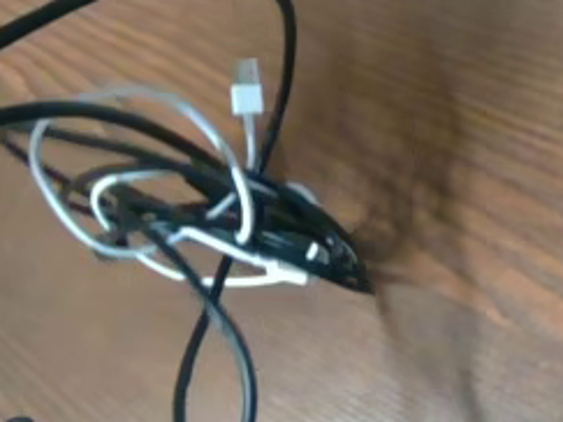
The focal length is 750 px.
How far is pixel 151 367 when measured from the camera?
402 millimetres

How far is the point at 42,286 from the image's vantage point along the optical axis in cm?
45.5

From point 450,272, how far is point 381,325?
4.1cm

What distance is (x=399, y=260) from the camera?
35.4 centimetres

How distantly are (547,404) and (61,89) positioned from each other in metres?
0.36

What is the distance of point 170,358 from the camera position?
15.67 inches

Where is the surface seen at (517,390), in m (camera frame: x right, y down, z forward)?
(0.100, 0.076, 0.312)

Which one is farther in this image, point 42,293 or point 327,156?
point 42,293

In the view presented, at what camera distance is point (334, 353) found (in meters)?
0.36

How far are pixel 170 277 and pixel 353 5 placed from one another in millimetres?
178

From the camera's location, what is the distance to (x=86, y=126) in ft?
1.57

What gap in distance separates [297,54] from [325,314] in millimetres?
148

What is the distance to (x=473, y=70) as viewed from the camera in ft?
1.20

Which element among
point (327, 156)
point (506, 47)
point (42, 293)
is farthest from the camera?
point (42, 293)

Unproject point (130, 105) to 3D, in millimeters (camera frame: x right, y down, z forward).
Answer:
(-91, -64, 465)

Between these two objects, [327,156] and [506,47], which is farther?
[327,156]

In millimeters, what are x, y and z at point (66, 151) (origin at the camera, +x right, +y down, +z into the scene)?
(-134, -37, 479)

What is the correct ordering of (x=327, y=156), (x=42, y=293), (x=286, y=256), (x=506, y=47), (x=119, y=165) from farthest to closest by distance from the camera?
(x=42, y=293)
(x=119, y=165)
(x=327, y=156)
(x=506, y=47)
(x=286, y=256)

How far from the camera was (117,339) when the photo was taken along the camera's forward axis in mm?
418

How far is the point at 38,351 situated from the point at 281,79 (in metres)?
0.21

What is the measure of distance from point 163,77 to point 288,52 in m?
0.09

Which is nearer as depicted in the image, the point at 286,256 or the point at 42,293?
the point at 286,256

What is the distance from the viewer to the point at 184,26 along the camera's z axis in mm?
466
